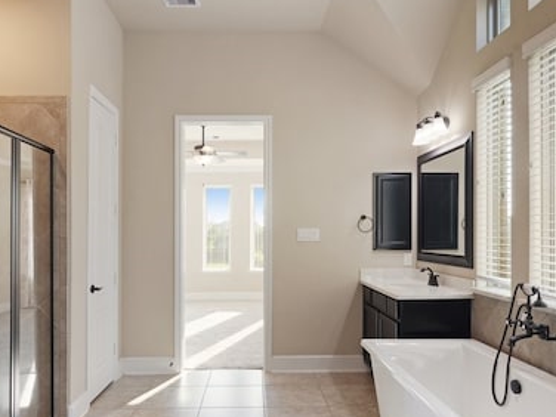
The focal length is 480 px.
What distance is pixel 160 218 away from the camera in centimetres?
436

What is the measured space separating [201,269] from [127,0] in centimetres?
627

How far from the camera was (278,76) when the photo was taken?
451 centimetres

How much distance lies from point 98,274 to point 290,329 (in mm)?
1785

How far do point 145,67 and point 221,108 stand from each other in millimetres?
790

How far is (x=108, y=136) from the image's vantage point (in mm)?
3933

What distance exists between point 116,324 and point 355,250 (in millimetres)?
2241

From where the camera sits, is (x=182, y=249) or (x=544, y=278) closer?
(x=544, y=278)

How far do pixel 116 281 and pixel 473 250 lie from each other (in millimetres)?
2857

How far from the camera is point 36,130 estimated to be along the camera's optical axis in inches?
121

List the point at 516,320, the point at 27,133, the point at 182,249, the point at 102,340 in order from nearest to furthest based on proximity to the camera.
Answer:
the point at 516,320 → the point at 27,133 → the point at 102,340 → the point at 182,249

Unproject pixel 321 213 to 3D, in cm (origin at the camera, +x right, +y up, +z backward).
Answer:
(39, -5, -445)

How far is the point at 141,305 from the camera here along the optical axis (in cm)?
430

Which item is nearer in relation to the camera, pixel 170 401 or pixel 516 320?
pixel 516 320

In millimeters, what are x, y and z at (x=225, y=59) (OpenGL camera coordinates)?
(-494, 1363, -4493)

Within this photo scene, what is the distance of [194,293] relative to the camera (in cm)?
930

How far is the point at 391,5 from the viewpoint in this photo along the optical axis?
363 cm

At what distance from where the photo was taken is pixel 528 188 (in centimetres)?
272

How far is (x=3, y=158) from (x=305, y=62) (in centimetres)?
285

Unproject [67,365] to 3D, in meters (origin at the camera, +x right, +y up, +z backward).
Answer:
(-1.38, -1.03, -3.02)

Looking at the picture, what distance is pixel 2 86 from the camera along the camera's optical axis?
305 centimetres

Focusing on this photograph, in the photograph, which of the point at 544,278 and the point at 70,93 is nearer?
the point at 544,278

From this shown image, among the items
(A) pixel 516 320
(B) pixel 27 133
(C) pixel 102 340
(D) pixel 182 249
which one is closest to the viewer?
(A) pixel 516 320
